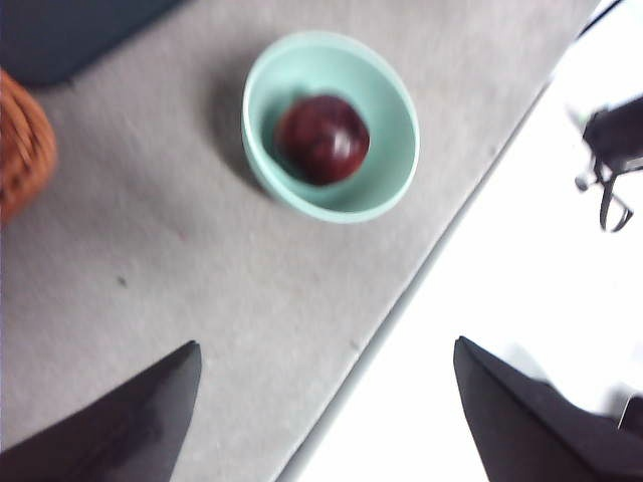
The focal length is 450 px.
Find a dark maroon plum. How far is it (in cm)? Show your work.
Pixel: (323, 138)
Endpoints: (292, 106), (356, 170)
Apparent span = √((356 - 292)² + (170 - 106)²) = 91 px
True span ≈ 5.7 cm
Depth = focal length · true span / apparent span = 450 · 5.7 / 91 = 28.2 cm
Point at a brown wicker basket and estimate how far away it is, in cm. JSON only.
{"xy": [27, 141], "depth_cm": 20.7}
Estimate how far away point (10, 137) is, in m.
0.208
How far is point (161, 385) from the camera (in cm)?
9.8
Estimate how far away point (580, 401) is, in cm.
40.5
